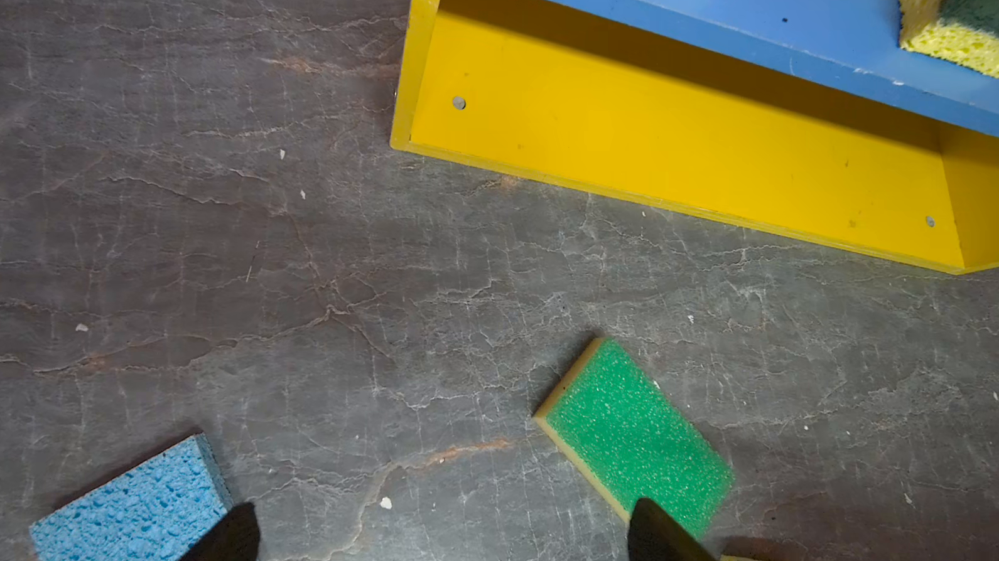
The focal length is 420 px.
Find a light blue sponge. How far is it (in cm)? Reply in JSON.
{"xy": [115, 539], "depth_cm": 20.1}
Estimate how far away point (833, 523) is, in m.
0.30
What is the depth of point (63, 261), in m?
0.23
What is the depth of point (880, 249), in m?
0.35
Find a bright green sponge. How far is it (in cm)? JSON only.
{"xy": [608, 418], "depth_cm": 26.0}
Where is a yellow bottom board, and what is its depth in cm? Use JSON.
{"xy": [600, 107], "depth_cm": 32.1}
